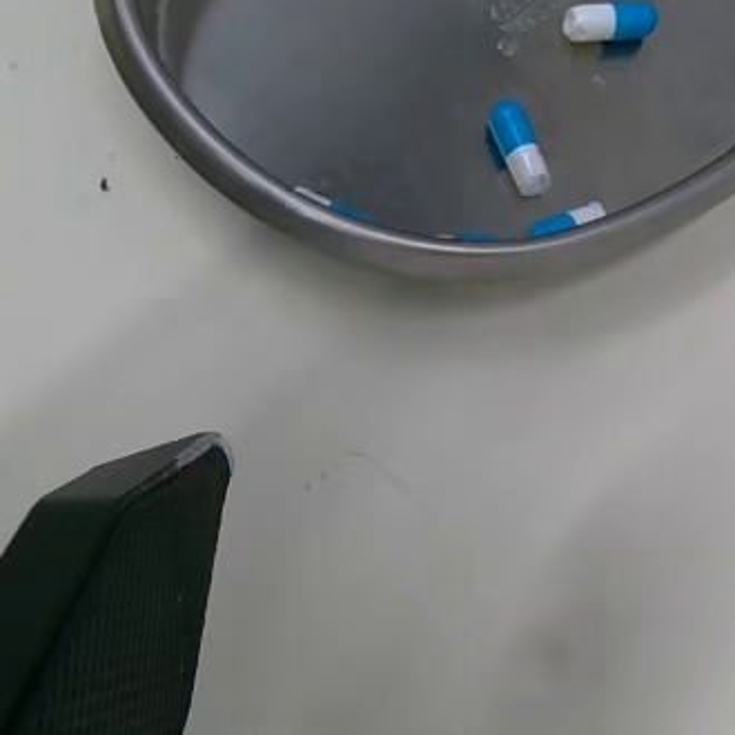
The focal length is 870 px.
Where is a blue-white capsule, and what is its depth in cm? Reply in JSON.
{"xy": [620, 21], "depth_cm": 17.6}
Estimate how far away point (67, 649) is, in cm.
6.1
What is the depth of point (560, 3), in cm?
18.0
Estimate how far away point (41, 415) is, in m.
0.14
